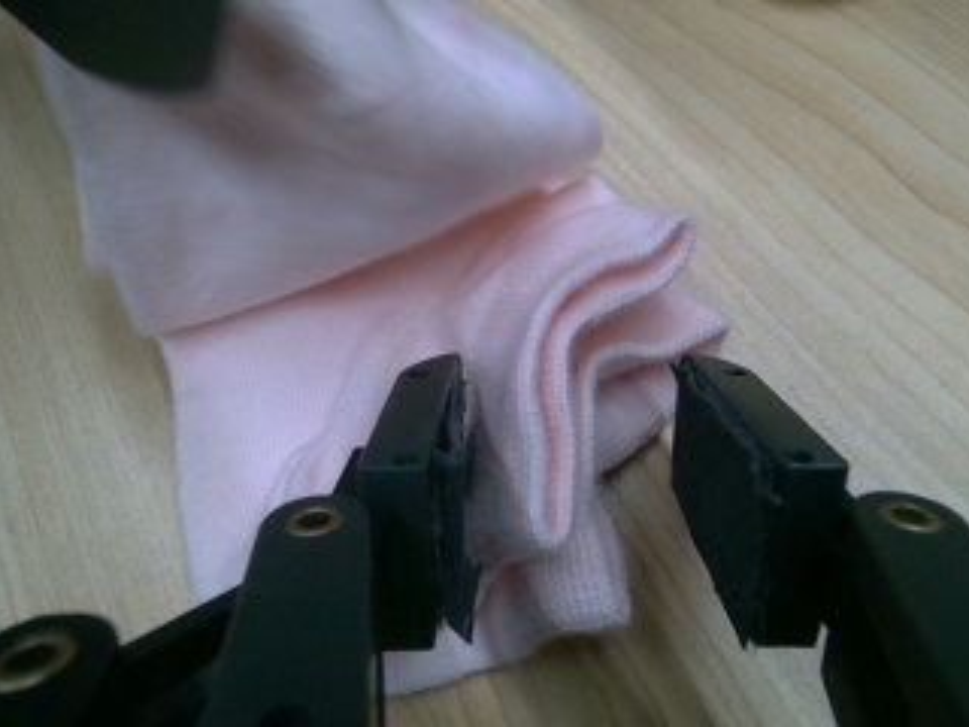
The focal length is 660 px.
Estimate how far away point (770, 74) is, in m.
0.149
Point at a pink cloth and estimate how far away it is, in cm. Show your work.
Pixel: (343, 228)
Edges: (173, 390), (688, 223)
Apparent span = √((688 - 173)² + (390 - 223)²) = 541 px
Physical span ≈ 8.7 cm
Depth = focal length × physical span / apparent span = 660 × 8.7 / 541 = 10.6 cm
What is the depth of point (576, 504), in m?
0.082
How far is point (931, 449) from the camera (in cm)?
11.0
